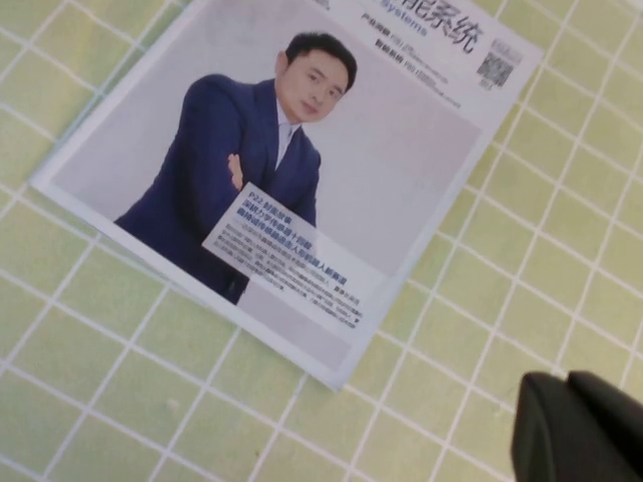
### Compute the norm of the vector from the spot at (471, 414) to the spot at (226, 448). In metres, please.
Around 0.150 m

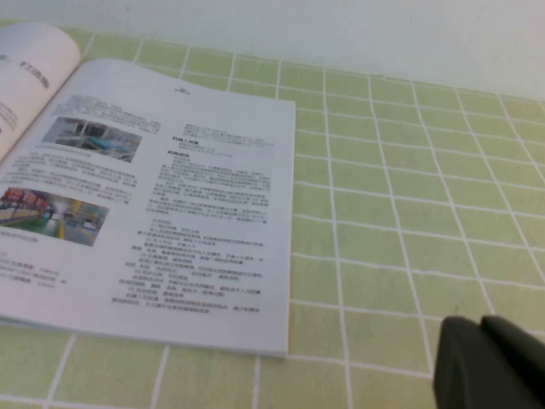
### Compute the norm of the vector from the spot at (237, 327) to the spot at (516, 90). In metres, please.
Around 0.443 m

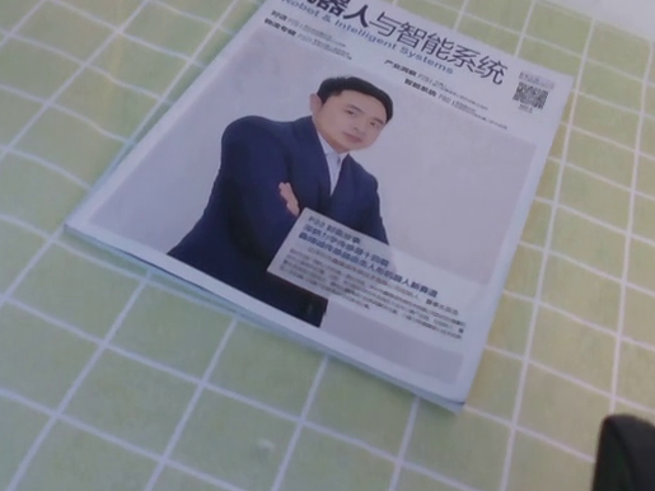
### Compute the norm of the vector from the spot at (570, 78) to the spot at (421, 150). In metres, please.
Around 0.149 m

